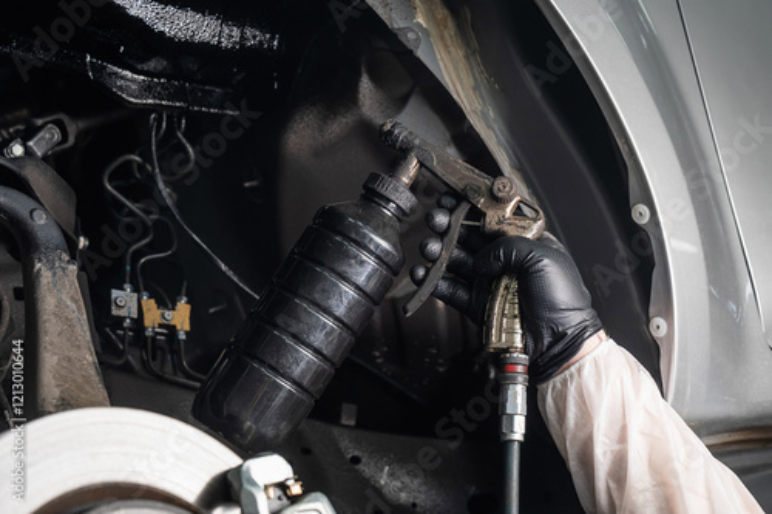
The black latex glove appears at a camera distance of 90.3 centimetres.
The width of the black latex glove is 9.0 centimetres.
At full length, the yellow connector @ (165, 315) measures close to 4.0 centimetres.
Measured from the camera, the yellow connector @ (165, 315) is 98.3 centimetres away.
